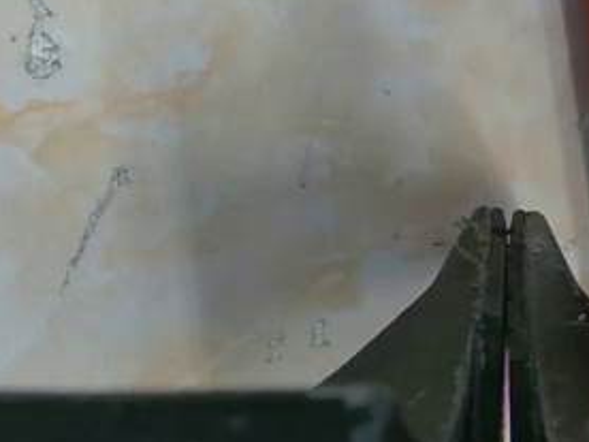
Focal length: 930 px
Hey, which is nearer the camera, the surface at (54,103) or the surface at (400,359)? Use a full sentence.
For the surface at (54,103) versus the surface at (400,359), closer to the camera is the surface at (400,359).

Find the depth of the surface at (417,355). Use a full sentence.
From the lens, the surface at (417,355) is about 9.2 centimeters away.

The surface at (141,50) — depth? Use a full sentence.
As far as I can tell, the surface at (141,50) is 13.1 centimeters from the camera.

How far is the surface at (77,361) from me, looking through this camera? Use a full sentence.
The surface at (77,361) appears at a camera distance of 13.6 centimeters.

